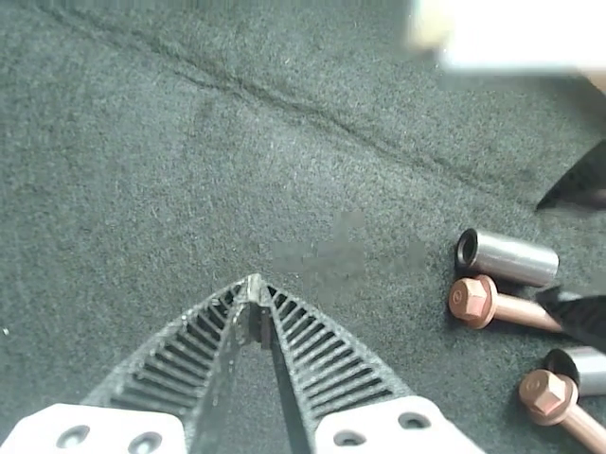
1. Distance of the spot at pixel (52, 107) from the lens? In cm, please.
Close to 20.4 centimeters.
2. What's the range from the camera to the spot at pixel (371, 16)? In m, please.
The camera is 0.239 meters from the spot at pixel (371, 16).
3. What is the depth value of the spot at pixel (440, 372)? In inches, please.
About 6.4 inches from the camera.
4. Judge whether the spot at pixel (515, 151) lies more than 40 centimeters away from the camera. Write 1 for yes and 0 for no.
0
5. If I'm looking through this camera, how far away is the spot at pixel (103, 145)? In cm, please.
I'd say 19.7 centimeters.
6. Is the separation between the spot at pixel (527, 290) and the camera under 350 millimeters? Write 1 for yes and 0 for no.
1
